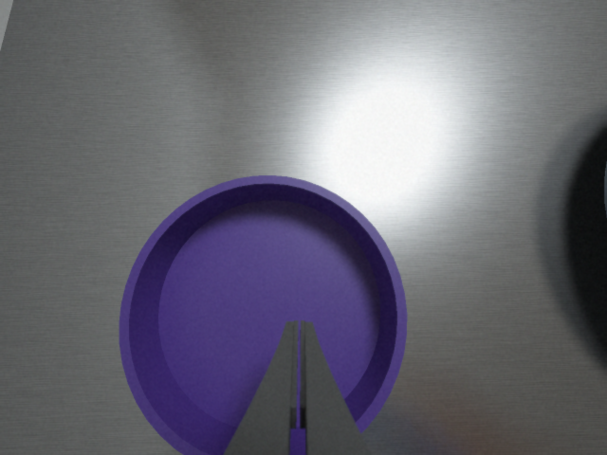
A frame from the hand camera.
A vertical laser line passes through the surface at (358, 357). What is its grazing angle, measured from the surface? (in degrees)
90 deg
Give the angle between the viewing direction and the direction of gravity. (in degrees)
13 deg
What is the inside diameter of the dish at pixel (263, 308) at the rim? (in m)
0.133 m
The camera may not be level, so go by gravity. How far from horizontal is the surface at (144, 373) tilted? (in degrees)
87 deg
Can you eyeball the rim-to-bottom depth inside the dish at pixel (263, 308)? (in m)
0.024 m
